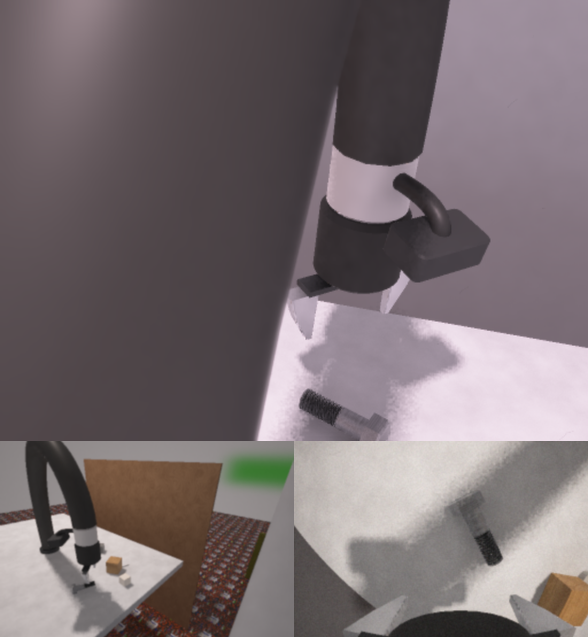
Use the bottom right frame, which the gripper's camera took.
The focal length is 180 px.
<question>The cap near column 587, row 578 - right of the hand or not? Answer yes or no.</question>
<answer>yes</answer>
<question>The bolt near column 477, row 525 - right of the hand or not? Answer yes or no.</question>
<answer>yes</answer>
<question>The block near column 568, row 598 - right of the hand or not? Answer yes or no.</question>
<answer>yes</answer>
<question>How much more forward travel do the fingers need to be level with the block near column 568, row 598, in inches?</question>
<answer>around 1.3 inches</answer>
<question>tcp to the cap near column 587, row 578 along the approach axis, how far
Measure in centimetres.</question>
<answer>around 7.1 centimetres</answer>
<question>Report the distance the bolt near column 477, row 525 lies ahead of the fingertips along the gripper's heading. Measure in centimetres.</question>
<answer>around 5.8 centimetres</answer>
